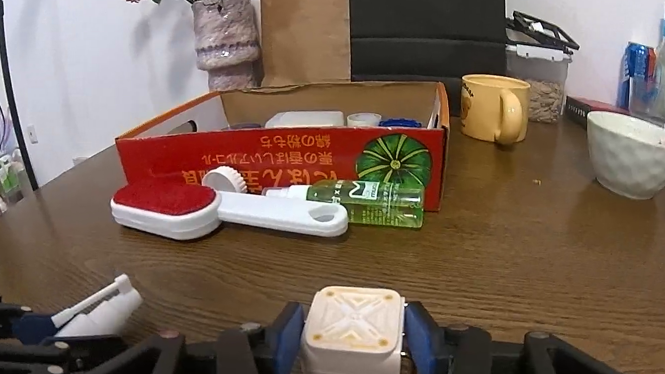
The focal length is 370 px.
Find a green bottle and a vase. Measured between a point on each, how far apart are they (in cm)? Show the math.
Green bottle: at (372, 203), depth: about 27.0 cm
Vase: at (225, 32), depth: about 61.7 cm
Offset in the image plane: about 44.3 cm
Depth offset = 61.7 - 27.0 = 34.7 cm
Distance = sqrt(offset in the image plane^2 + depth offset^2) = sqrt(44.3^2 + 34.7^2) = 56.3 cm
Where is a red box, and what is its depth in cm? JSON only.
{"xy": [192, 140], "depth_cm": 30.7}
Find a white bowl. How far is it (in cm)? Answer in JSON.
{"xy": [631, 162], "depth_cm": 28.1}
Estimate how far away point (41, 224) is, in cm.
33.1
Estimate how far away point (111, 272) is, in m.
0.248
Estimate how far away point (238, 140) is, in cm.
29.9
